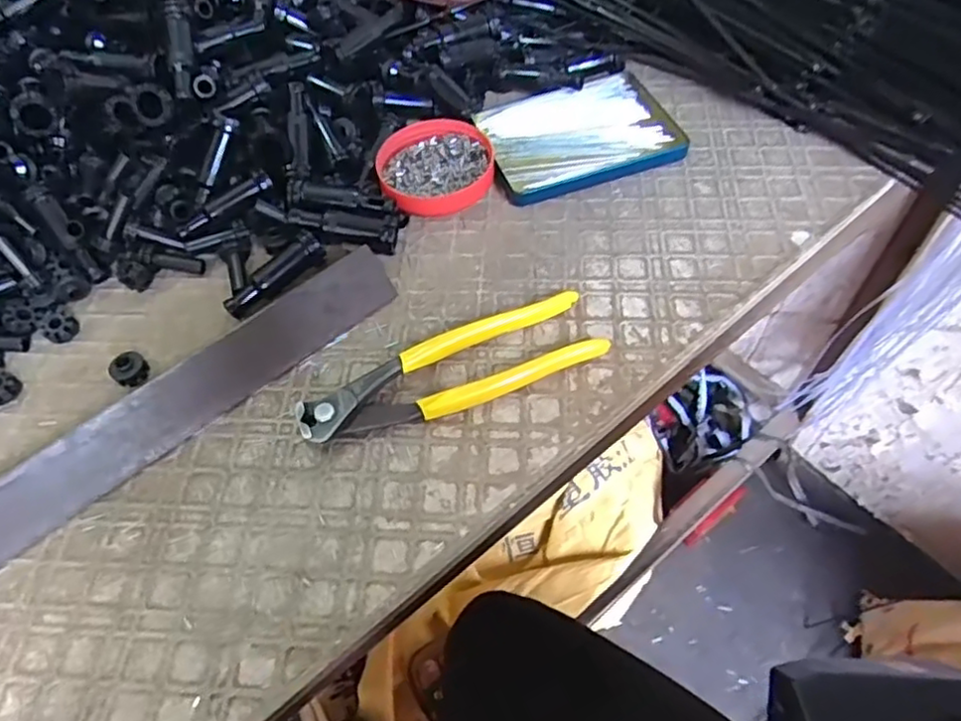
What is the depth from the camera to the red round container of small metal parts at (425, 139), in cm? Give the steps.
Edge pixels: (375, 168), (494, 168)
Real size across the line of sight ≈ 8.0 cm
Size in pixels = 494 - 375 = 119 px
Focal length ≈ 670 px
Distance = focal length * real size / size in pixels = 670 * 8.0 / 119 = 45.0 cm
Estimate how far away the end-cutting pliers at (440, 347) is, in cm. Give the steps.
Edge pixels: (299, 431), (578, 291)
Real size across the line of sight ≈ 16.9 cm
Size in pixels = sqrt((578 - 299)^2 + (431 - 291)^2) = 312 px
Distance = focal length * real size / size in pixels = 670 * 16.9 / 312 = 36.3 cm
